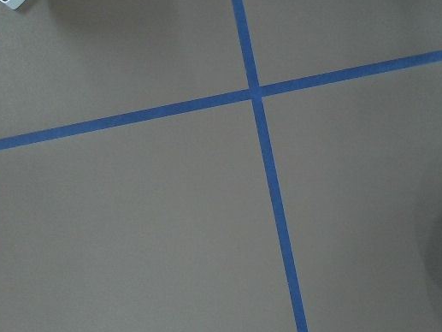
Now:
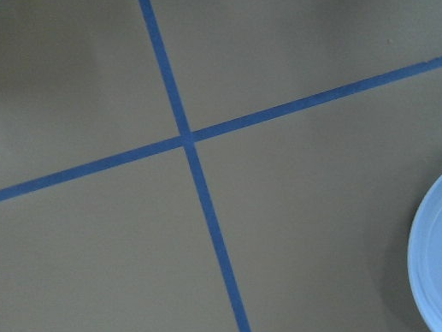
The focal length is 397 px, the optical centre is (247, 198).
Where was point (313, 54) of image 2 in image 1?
[387, 21]
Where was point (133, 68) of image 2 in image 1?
[212, 19]
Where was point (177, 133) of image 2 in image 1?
[246, 86]
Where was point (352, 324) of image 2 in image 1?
[393, 287]
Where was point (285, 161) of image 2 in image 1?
[347, 124]
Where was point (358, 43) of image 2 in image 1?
[433, 14]
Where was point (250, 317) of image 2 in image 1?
[296, 269]
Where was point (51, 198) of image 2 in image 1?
[124, 137]
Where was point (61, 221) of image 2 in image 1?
[131, 159]
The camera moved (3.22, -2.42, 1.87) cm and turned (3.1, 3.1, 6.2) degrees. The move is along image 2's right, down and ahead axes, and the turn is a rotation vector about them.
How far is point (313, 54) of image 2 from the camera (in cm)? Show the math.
Match in image 1: (387, 21)
Lens distortion: small
Corrected for the turn = (387, 21) rotated by (-3.1, -3.1, -6.2) degrees = (343, 36)
Disparity in x = 343 - 313 = 30 px
Pixels from centre = 343 - 247 = 96 px
Depth = (focal length * move right - pixels from centre * move ahead) / disparity = (397 * 3.22 - 96 * 1.87) / 30 = (1278.34 - 179.52) / 30 = 1098.82 / 30 = 36.6 cm
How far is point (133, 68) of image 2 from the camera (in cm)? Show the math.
Match in image 1: (212, 19)
Lens distortion: small
Corrected for the turn = (212, 19) rotated by (-3.1, -3.1, -6.2) degrees = (174, 49)
Disparity in x = 174 - 133 = 41 px
Pixels from centre = 174 - 247 = -73 px
Depth = (focal length * move right - pixels from centre * move ahead) / disparity = (397 * 3.22 - (-73) * 1.87) / 41 = (1278.34 - (-136.51)) / 41 = 1414.85 / 41 = 34.5 cm
